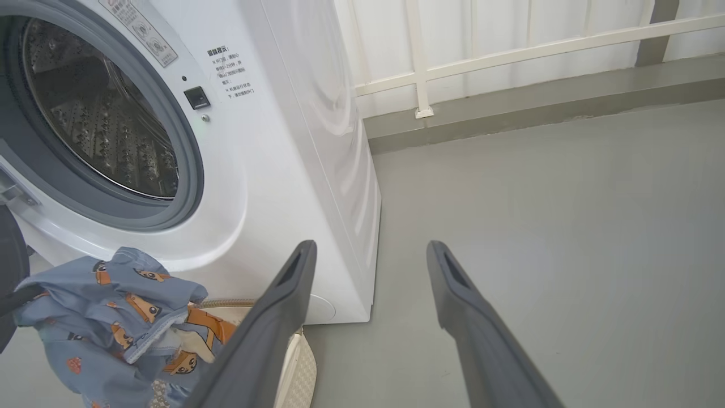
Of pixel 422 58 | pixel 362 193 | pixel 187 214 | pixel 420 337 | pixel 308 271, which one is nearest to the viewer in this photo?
pixel 308 271

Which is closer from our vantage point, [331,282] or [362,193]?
[331,282]

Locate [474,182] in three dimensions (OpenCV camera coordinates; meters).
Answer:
(0.326, -0.061, 0.807)

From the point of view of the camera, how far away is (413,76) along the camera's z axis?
3.328 feet

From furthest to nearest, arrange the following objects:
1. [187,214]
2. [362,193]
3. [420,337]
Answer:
[362,193] → [420,337] → [187,214]

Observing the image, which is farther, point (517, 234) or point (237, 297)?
point (517, 234)

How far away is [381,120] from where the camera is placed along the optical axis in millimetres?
1145

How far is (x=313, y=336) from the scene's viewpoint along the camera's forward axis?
53.7 cm

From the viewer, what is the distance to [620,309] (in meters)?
0.434

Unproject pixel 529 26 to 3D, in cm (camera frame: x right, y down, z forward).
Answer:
(55.5, -58.5, 90.1)

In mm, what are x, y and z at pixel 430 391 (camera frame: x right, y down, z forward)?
(103, 283, 416)

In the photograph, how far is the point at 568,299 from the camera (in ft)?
1.542

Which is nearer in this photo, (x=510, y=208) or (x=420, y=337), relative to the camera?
(x=420, y=337)

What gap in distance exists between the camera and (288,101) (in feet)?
0.998

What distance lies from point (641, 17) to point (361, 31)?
0.928 meters

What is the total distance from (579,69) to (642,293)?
98.2cm

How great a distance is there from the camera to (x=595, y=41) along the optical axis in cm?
89.1

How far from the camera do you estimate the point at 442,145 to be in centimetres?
102.7

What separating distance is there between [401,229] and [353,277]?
1.009ft

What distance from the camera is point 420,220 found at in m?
0.733

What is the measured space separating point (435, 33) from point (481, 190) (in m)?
0.600

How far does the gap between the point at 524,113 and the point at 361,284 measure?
85.5 cm

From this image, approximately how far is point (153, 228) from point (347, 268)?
1.032 ft
